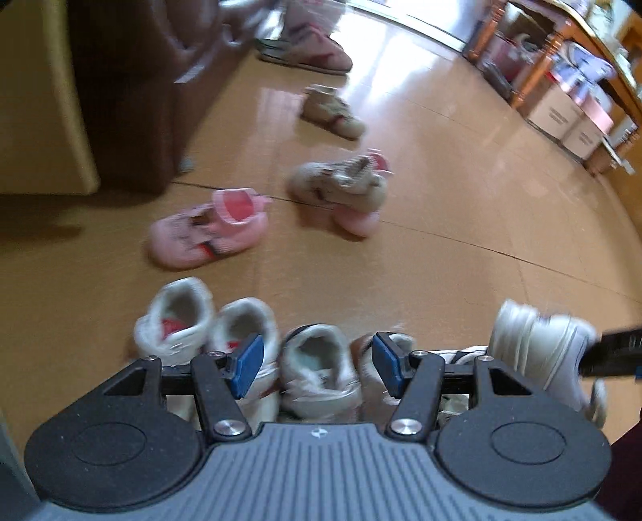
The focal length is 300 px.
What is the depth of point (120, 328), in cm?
25.5
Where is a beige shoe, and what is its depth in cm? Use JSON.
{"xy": [329, 112], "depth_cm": 48.2}
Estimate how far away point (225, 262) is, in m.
0.326
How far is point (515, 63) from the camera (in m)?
1.191
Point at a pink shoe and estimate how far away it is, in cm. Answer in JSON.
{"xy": [209, 228], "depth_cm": 29.1}
